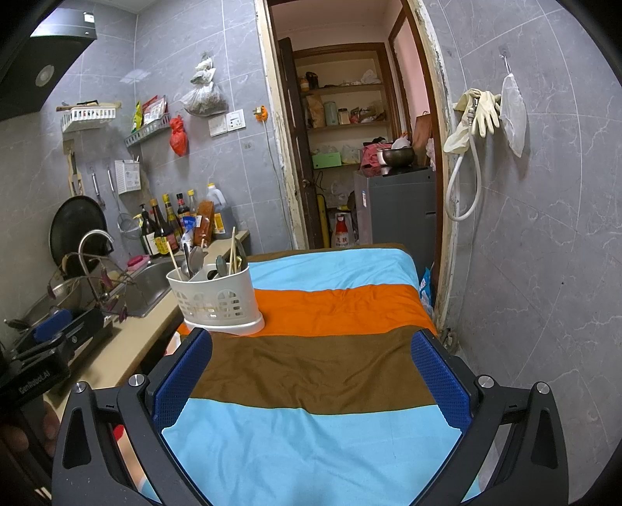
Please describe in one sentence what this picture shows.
The picture shows a kitchen with grey tiled walls, seen from a gripper facing a surface covered with striped cloth, with a sink area to the left and a doorway leading to another room behind.
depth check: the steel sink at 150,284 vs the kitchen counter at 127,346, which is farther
The steel sink
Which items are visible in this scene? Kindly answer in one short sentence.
Visible items include a white utensil basket, a striped cloth, bottles, a sink, a black pan, wall racks, and gloves.
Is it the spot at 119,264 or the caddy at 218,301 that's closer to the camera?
The caddy at 218,301
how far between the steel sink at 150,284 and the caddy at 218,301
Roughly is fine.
About 28 inches
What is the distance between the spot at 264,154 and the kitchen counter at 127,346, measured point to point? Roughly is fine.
About 34 inches
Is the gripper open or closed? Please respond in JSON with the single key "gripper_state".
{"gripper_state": "open"}
